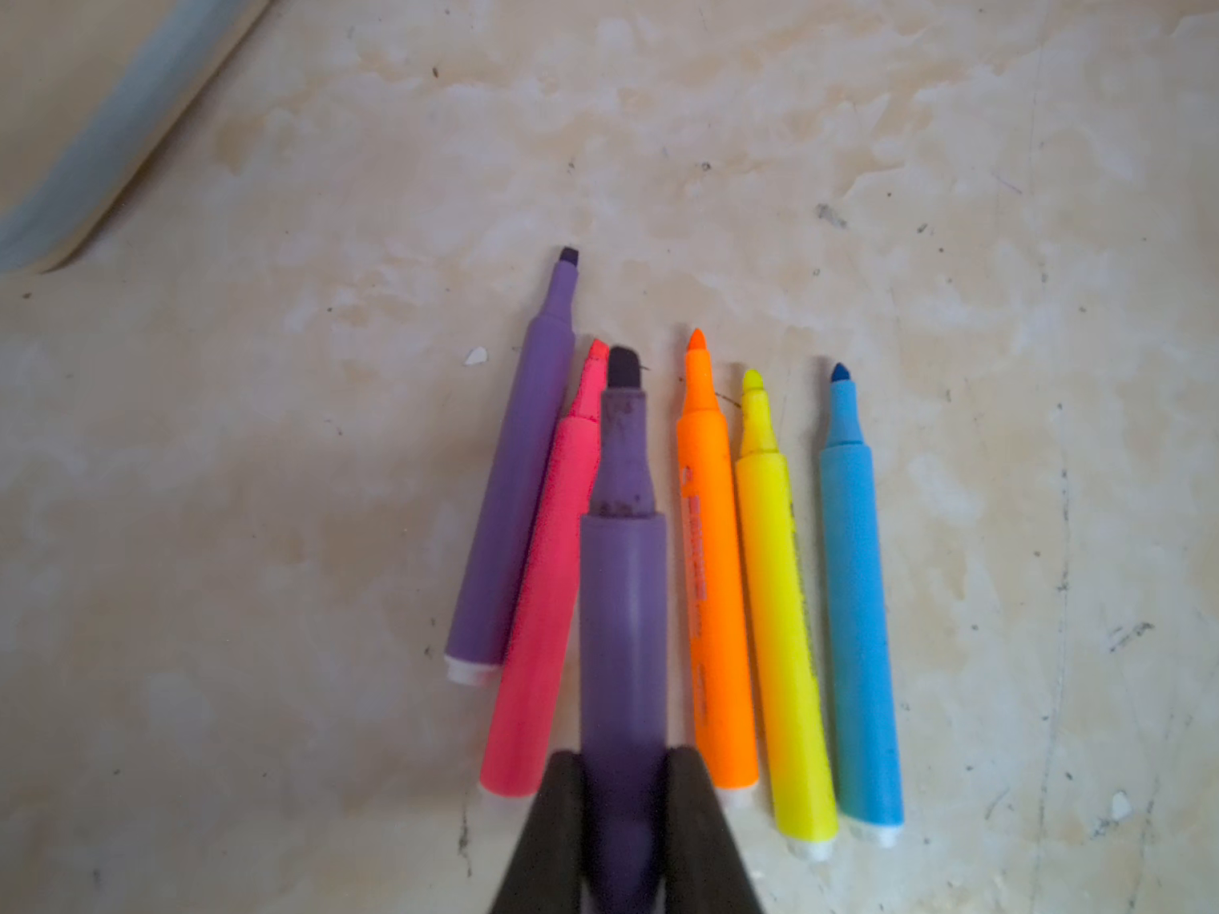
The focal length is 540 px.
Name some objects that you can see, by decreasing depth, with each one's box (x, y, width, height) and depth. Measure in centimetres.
- orange marker: [677, 330, 83, 473]; 13.9 cm
- blue marker: [820, 364, 84, 484]; 13.9 cm
- yellow marker: [736, 370, 102, 490]; 13.6 cm
- pink marker: [480, 340, 128, 457]; 13.5 cm

